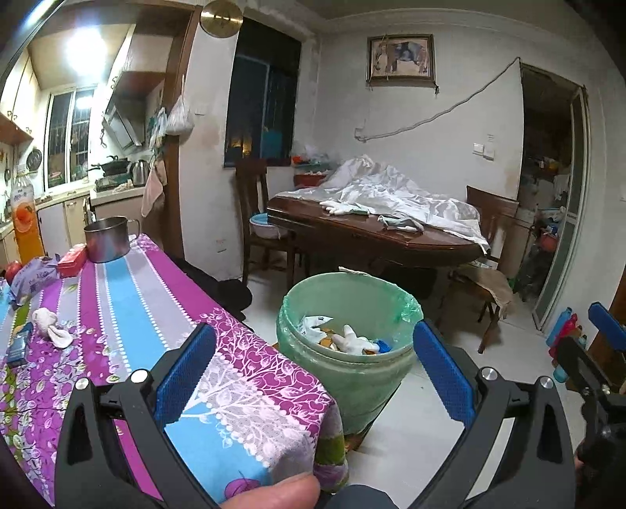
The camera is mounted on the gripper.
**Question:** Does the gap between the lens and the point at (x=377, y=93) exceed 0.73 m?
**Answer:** yes

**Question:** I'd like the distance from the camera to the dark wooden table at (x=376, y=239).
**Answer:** around 73.8 cm

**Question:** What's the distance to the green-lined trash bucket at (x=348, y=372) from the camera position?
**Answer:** around 29.0 cm

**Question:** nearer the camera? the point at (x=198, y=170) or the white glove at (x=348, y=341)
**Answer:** the white glove at (x=348, y=341)

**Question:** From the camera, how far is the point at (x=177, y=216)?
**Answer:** around 136.0 cm

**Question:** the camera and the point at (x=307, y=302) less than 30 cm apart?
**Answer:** no

